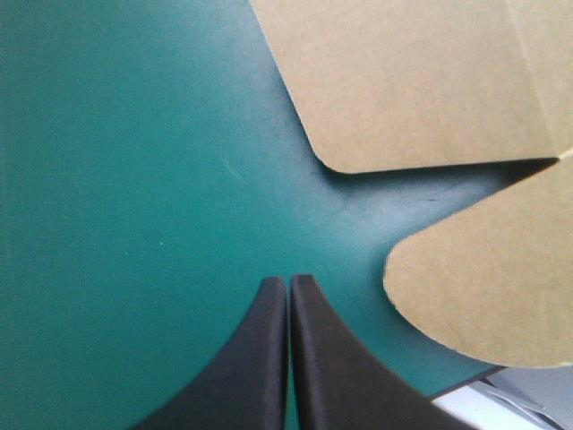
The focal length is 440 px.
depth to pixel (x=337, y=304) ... 23 centimeters.
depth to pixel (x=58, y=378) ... 25 centimeters.
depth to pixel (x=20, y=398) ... 25 centimeters.
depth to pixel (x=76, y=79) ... 27 centimeters.
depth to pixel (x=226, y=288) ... 24 centimeters.
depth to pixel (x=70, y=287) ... 26 centimeters.
